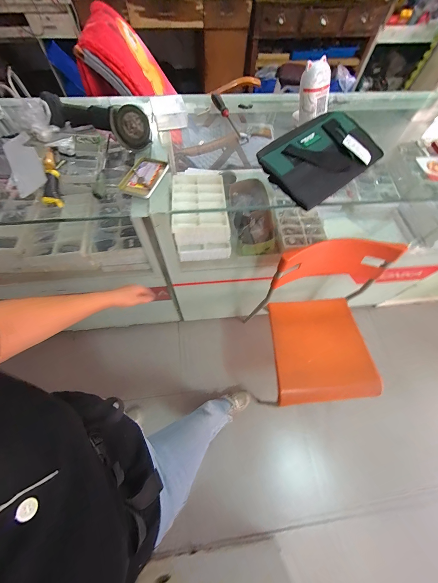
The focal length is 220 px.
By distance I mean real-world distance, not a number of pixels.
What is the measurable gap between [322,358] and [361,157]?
670mm

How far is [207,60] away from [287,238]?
6.841 ft

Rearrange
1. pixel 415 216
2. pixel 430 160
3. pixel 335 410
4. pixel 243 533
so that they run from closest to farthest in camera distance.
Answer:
pixel 430 160, pixel 415 216, pixel 243 533, pixel 335 410

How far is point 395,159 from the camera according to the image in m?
0.937

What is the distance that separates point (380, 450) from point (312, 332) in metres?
1.019

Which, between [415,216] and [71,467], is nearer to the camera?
[71,467]

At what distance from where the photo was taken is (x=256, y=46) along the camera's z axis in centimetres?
184.5

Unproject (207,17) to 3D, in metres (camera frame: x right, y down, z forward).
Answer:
(-0.080, -1.979, 1.624)

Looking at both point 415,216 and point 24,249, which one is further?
point 415,216

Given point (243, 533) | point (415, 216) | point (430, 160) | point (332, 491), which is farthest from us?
point (332, 491)

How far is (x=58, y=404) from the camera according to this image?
0.315m

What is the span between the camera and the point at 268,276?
0.902m

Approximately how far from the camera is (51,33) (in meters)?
1.632

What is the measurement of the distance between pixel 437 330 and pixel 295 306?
1208 mm

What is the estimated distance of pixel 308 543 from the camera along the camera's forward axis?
921 millimetres

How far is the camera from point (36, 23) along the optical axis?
5.058 feet

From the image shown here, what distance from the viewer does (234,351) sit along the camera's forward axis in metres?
1.272

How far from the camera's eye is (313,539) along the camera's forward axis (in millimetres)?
936

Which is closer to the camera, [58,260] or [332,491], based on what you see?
[58,260]

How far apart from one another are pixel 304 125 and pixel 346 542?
156.0 cm

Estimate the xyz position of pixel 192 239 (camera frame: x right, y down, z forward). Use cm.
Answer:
(-8.4, -16.5, 71.9)

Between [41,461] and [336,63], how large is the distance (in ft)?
9.940

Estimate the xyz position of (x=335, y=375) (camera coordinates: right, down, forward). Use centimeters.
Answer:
(42.9, 30.8, 82.8)
